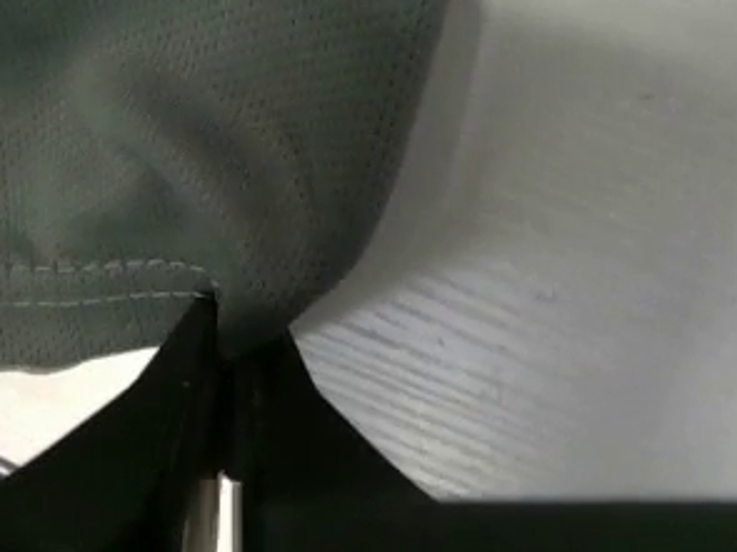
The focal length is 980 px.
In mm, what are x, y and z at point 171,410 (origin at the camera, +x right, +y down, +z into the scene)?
(-20, 13, 97)

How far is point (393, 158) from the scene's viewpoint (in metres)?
0.115

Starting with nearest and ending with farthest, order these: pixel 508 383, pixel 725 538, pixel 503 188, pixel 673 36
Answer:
1. pixel 725 538
2. pixel 673 36
3. pixel 503 188
4. pixel 508 383

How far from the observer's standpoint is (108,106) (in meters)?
0.117

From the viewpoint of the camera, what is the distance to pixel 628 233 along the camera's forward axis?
0.365 ft

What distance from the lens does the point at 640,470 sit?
0.140 m

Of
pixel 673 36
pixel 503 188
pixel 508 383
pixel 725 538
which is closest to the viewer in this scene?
pixel 725 538

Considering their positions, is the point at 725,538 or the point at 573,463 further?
the point at 573,463

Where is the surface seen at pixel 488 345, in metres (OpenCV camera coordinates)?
(0.016, 0.009, 0.133)

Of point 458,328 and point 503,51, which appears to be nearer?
point 503,51

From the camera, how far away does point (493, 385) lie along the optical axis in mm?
139

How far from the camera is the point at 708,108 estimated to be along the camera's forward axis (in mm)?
97

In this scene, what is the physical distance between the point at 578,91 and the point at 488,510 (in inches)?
2.89

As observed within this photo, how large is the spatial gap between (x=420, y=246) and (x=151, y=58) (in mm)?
41

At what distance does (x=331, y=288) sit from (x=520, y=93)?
42 millimetres

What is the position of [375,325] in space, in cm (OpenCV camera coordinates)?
(0.1, 0.7, 13.9)

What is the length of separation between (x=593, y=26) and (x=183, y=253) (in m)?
0.064

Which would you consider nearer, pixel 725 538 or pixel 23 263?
pixel 725 538

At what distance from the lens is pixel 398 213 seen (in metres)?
0.122

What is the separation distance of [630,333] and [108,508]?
7.2 centimetres

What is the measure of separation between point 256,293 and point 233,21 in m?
0.038

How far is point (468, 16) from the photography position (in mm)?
99

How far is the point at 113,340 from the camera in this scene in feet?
0.476
